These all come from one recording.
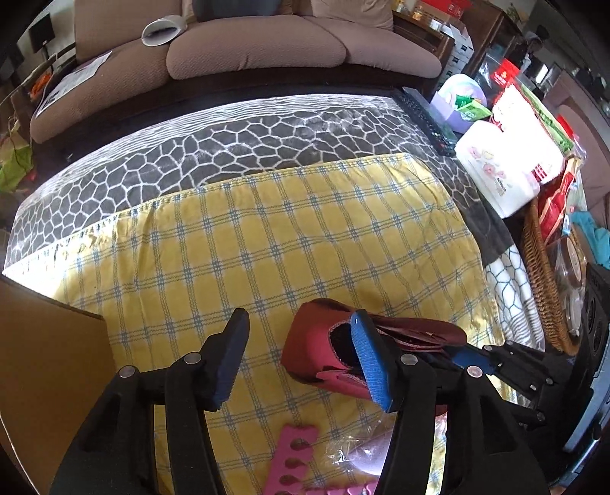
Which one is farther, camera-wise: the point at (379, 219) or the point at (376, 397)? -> The point at (379, 219).
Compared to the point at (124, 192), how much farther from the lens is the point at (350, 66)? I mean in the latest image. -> 46.8 centimeters.
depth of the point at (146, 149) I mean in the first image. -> 25.7 centimeters.
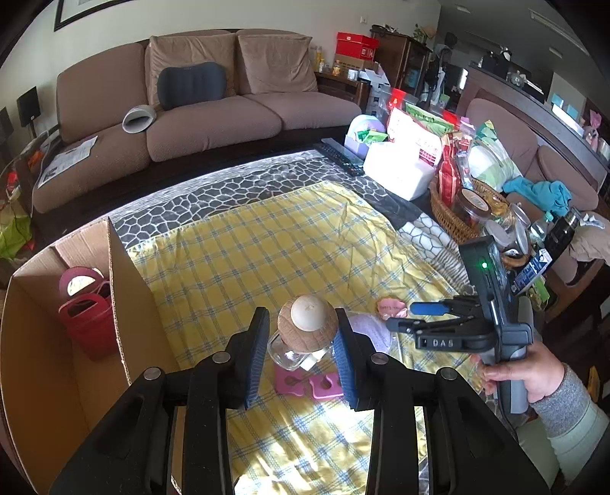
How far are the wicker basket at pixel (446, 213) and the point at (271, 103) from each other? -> 108.3 centimeters.
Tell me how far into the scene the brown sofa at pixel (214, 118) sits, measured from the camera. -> 87.8 centimeters.
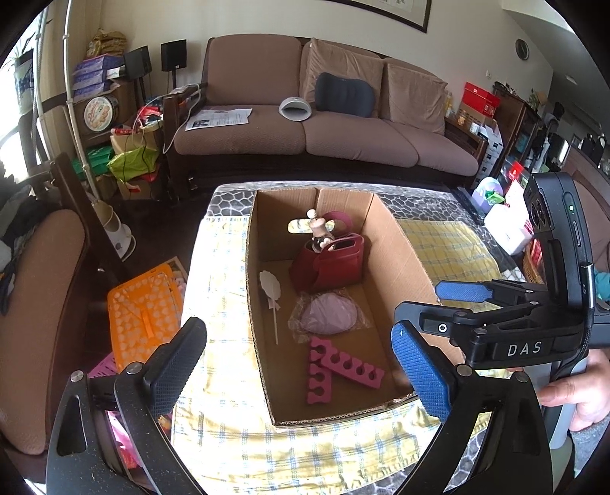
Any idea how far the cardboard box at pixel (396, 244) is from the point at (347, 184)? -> 40.0 centimeters.
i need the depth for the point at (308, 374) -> 28.3 centimeters.
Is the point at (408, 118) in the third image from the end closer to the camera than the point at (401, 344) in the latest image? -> No.
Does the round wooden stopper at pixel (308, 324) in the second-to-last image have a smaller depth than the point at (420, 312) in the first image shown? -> Yes.
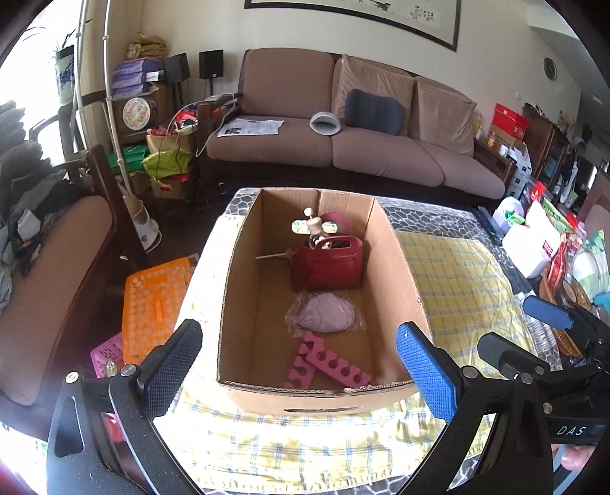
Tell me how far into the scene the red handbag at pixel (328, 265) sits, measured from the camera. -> 35.5 centimeters.
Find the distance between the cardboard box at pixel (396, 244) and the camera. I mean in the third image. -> 29.8 centimeters.
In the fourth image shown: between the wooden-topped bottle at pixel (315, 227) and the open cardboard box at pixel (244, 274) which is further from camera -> The wooden-topped bottle.
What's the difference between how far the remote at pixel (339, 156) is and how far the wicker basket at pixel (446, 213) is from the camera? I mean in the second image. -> 19.9 centimeters.
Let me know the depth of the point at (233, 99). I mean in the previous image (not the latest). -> 120.1 centimeters.
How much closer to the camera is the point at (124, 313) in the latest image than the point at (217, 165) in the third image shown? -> 49.5 centimeters.
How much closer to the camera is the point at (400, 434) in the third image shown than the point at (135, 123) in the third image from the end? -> 53.8 centimeters.
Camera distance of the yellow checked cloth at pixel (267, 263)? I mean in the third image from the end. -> 37.2 centimeters.
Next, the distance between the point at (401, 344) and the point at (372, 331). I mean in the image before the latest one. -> 25.8 centimeters.
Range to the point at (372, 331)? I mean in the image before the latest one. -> 33.6 centimeters.
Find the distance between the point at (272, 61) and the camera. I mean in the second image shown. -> 115.5 centimeters.
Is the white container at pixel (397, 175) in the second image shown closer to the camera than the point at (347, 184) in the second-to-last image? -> Yes.
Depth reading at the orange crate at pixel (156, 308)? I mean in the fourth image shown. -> 56.7 centimeters.
